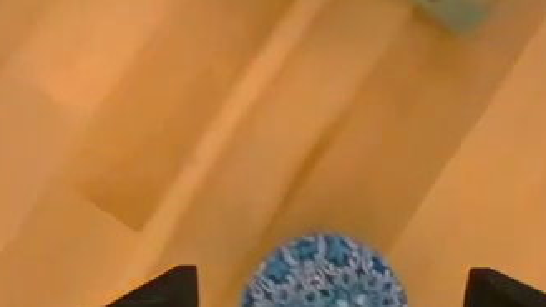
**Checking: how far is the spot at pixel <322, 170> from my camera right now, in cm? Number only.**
23.6

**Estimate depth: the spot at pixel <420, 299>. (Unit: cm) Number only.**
22.8

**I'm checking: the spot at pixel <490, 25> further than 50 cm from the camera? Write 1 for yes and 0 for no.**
0

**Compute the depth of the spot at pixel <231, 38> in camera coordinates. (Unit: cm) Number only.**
24.5

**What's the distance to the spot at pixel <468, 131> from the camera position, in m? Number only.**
0.235

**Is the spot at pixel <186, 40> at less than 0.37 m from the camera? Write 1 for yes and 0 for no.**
1

